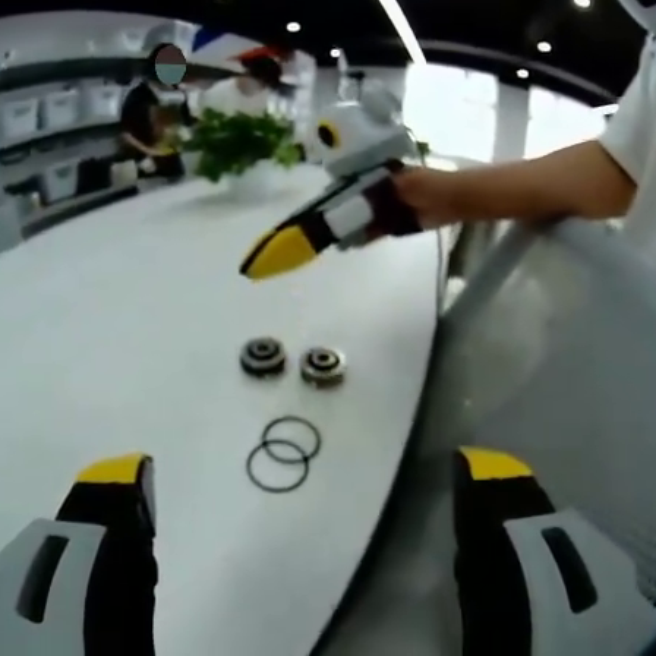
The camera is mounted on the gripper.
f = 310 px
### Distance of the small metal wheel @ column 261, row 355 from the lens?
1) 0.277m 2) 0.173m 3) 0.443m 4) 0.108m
1

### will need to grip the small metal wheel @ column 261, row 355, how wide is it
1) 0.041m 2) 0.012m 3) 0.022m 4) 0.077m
1

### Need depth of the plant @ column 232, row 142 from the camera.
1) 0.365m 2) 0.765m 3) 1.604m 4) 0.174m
2

